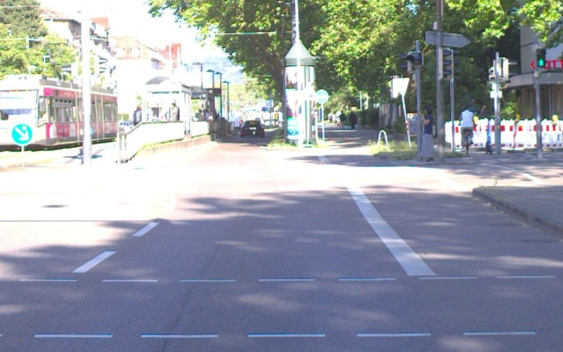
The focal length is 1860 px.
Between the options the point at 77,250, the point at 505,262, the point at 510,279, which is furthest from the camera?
the point at 77,250

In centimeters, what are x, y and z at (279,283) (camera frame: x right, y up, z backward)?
(-2, -94, -1654)

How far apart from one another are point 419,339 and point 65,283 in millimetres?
4927

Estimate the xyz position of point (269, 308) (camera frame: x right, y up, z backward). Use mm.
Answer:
(-90, -1014, -14336)

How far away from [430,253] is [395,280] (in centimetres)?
360

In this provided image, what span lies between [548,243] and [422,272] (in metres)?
4.81

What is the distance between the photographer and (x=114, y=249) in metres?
20.8

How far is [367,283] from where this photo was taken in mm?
16440

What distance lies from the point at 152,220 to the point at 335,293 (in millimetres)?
11783

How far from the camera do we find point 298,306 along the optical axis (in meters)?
14.5

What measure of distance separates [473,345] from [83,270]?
667cm

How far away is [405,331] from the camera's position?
12829 millimetres

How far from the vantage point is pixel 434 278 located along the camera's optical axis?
16858mm

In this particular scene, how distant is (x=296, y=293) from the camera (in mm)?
15510

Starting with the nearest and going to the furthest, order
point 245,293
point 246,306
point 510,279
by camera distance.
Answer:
1. point 246,306
2. point 245,293
3. point 510,279

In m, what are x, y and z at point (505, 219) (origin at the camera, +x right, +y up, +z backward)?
(3.27, -0.64, -27.16)

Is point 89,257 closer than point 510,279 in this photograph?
No

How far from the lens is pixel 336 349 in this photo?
12.0 metres

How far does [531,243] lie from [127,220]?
280 inches

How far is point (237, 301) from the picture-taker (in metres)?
14.9

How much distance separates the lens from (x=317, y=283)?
16.5 metres

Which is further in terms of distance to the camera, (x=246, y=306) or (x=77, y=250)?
(x=77, y=250)
